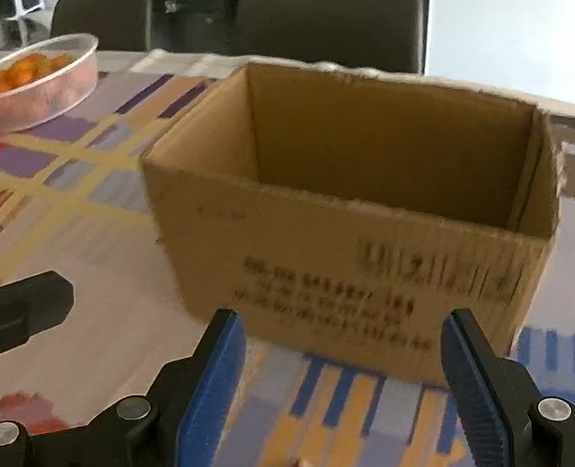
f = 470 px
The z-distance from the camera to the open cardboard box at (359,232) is 8.7 in.
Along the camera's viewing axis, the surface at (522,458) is 2.6 in out.
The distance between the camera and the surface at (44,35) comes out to 70.5 in.
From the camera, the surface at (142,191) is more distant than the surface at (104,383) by 6.8 in.
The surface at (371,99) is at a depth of 12.9 in.
